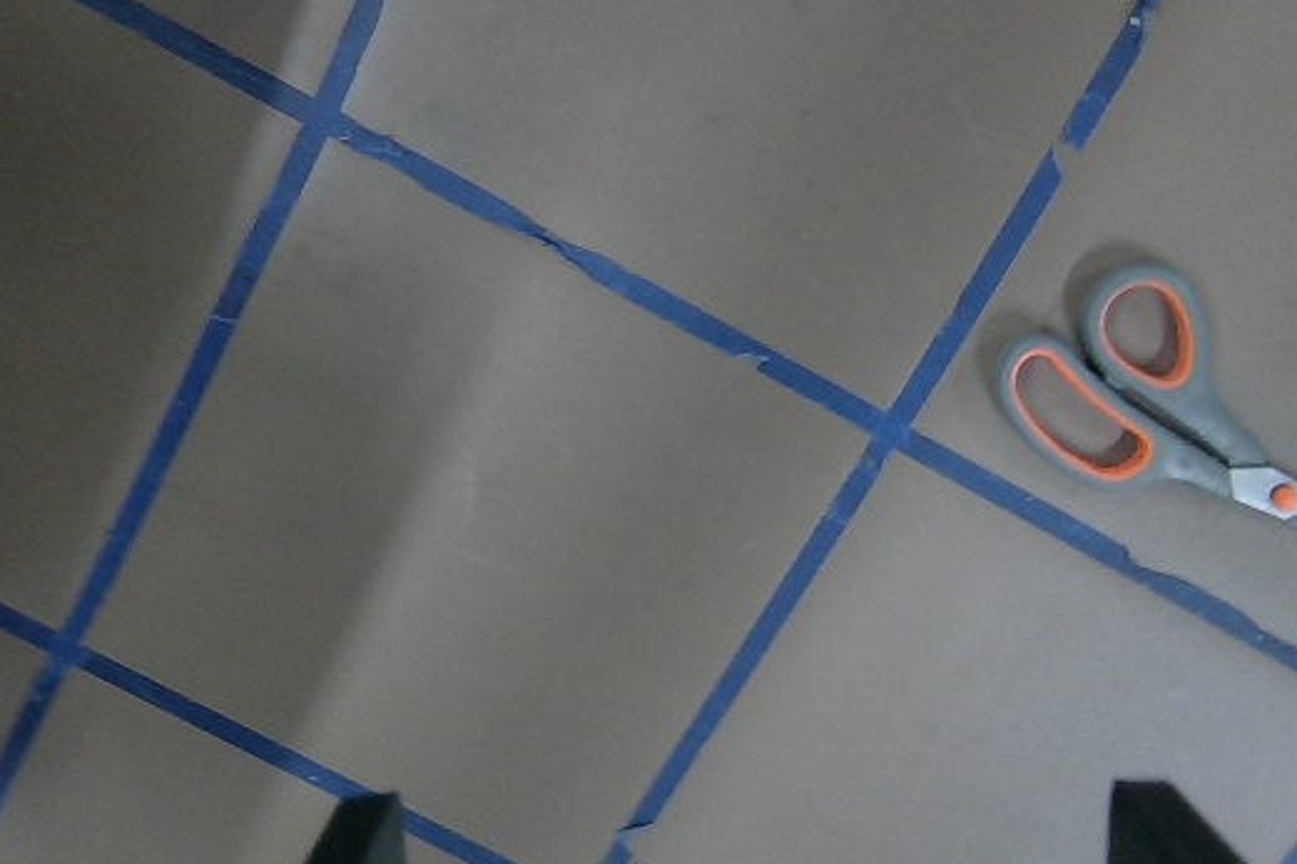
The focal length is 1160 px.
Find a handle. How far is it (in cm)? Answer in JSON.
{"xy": [1146, 454], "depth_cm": 39.4}
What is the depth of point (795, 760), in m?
0.423
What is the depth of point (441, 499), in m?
0.405
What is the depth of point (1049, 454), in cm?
39.5
